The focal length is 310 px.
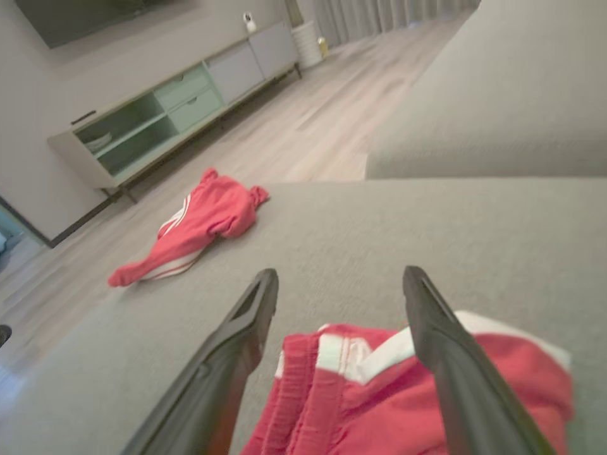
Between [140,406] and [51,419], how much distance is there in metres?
0.138

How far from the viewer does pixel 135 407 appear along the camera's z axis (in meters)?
0.277

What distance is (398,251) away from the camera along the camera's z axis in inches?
10.92

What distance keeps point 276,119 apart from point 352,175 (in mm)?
1225

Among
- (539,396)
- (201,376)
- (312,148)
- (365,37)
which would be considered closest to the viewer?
(201,376)

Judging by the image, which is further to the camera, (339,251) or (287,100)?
(287,100)

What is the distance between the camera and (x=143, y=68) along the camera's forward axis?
2378 millimetres

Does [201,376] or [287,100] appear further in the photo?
[287,100]

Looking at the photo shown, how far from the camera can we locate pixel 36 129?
6.401ft

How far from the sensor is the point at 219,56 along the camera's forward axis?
7.903 feet

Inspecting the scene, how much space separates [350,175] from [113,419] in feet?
3.690

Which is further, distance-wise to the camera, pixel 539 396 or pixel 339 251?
pixel 339 251

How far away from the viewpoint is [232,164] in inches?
75.19

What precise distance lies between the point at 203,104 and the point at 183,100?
6.18 inches

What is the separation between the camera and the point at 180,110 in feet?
7.325

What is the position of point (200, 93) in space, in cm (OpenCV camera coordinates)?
(-71.3, -93.3, 233.6)

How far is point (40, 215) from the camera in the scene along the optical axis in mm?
1995

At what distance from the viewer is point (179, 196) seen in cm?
185.2

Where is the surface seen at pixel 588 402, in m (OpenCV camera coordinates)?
(0.146, 0.090, 0.135)

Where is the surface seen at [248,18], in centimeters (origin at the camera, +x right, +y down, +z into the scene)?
(-48.7, -187.0, 297.2)

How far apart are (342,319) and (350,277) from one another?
0.046 meters

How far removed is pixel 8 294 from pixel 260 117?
1.909 metres

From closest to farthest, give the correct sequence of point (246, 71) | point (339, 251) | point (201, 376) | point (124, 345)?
point (201, 376)
point (339, 251)
point (124, 345)
point (246, 71)
